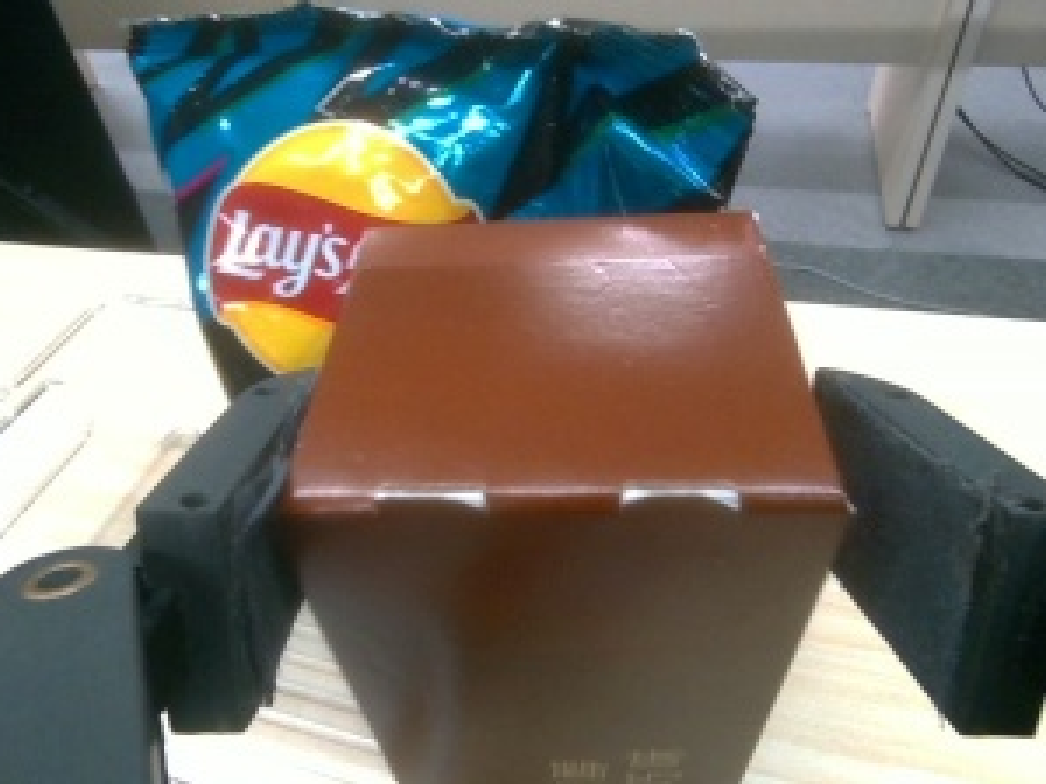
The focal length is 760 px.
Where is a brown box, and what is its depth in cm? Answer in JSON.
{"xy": [564, 509], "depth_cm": 6.8}
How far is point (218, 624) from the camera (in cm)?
6.7
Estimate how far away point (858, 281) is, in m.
1.382
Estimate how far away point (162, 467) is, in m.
0.338
